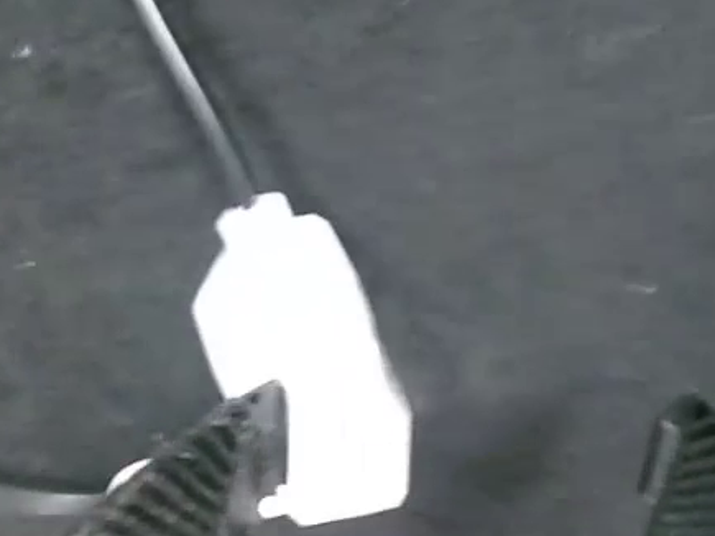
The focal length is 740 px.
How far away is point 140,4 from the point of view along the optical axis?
12.2 cm

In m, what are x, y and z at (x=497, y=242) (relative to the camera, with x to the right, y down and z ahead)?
(0.027, -0.005, 0.143)

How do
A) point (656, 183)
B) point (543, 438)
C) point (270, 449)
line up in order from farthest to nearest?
1. point (543, 438)
2. point (656, 183)
3. point (270, 449)

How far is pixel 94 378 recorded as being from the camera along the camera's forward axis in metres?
0.15

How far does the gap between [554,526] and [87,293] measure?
11.6 centimetres

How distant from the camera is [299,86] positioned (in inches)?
5.05

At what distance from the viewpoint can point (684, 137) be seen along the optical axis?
0.450 feet

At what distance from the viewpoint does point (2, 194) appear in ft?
0.43

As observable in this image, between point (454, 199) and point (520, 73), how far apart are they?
0.02 meters

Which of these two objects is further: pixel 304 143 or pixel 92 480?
pixel 92 480

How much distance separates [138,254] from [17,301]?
25 mm

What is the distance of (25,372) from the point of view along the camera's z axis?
0.15m

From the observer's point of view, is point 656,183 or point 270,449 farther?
point 656,183

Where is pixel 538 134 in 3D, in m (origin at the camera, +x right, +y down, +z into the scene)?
(0.032, -0.024, 0.135)

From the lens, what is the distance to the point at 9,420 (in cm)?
15.0

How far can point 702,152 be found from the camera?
138 mm

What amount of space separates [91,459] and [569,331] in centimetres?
10.3
